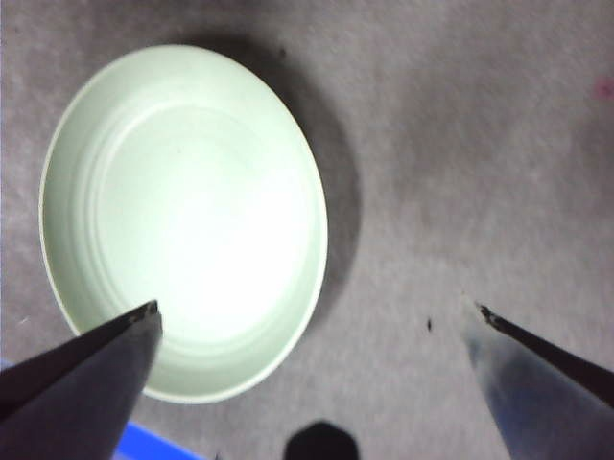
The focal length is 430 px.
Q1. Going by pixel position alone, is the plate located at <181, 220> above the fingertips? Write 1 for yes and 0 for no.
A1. 1.

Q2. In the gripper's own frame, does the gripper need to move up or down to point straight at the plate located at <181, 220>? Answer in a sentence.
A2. In gripper coordinates, pointing straight at the plate located at <181, 220> requires the gripper to move down.

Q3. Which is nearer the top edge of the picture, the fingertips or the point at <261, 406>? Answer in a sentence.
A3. The fingertips are closer to the top edge than the point at <261, 406>.

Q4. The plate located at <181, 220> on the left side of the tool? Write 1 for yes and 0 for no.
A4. 1

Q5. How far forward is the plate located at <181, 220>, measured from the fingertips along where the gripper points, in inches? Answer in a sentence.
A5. The approach depth from the fingertips to the plate located at <181, 220> is about 5.5 inches.

